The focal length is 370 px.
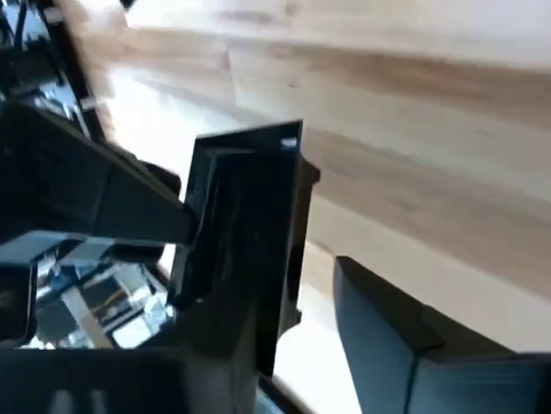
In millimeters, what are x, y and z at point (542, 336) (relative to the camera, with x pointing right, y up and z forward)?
(116, -56, 160)

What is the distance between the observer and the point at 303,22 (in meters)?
0.18

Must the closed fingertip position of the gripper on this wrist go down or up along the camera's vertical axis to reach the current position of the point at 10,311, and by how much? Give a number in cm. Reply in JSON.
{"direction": "down", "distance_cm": 2.8}

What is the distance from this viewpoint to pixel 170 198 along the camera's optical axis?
13.5cm

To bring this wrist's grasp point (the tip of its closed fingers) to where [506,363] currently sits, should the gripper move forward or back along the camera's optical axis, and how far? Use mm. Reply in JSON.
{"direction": "back", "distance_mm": 68}

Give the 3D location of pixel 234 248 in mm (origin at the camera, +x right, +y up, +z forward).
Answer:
(-13, -13, 119)

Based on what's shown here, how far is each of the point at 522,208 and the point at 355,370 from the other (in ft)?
0.33

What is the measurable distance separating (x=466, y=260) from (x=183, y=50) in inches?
9.25

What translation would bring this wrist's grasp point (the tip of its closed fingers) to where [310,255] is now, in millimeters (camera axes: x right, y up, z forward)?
(17, -16, 162)

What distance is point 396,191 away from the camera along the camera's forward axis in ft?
0.61

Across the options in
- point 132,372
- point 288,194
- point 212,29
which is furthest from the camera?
point 212,29

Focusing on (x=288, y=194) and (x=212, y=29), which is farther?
(x=212, y=29)

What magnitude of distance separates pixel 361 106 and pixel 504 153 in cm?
6.6

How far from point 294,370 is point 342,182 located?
0.27 metres

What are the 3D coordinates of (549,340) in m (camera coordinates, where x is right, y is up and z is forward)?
(0.118, -0.058, 0.159)

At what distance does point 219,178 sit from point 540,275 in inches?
5.22

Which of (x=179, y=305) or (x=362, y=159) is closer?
(x=179, y=305)

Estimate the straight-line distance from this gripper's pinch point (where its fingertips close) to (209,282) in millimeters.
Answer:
34

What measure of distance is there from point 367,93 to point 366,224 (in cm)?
7.5

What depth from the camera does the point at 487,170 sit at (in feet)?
0.48

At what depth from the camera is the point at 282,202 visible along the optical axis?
110 millimetres

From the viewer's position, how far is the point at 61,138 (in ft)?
0.45

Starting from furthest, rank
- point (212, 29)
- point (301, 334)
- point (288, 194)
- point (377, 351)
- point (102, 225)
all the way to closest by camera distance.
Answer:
point (301, 334), point (212, 29), point (102, 225), point (288, 194), point (377, 351)

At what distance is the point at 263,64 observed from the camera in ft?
0.71

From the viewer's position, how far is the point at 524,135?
13.0 cm

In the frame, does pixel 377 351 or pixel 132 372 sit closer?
pixel 132 372

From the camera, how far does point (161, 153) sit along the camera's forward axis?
0.41m
